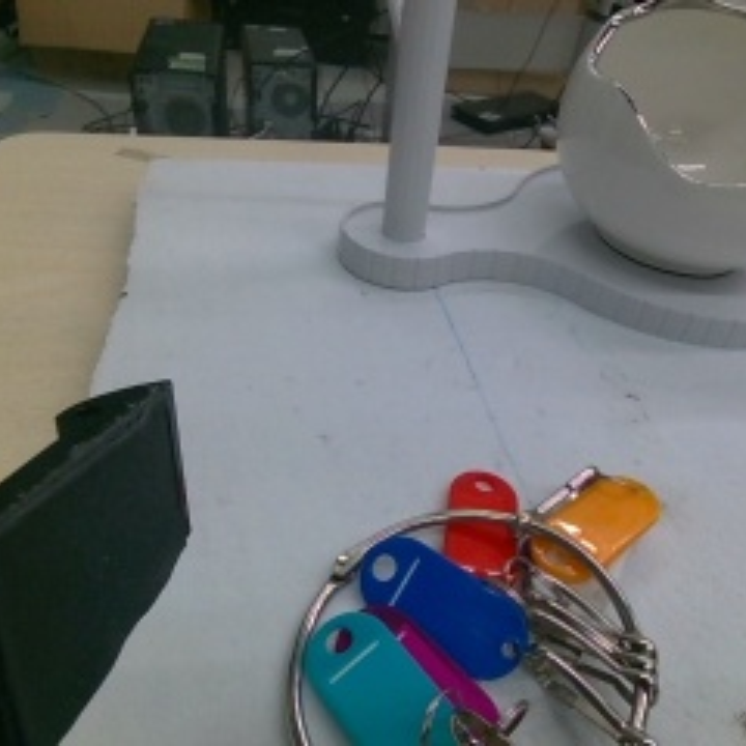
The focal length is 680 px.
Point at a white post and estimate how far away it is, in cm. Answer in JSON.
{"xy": [421, 41], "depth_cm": 25.7}
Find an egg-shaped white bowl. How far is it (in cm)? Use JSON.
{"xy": [719, 132], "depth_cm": 35.2}
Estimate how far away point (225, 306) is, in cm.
27.6
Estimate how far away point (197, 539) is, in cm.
19.1
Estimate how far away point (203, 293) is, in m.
0.280
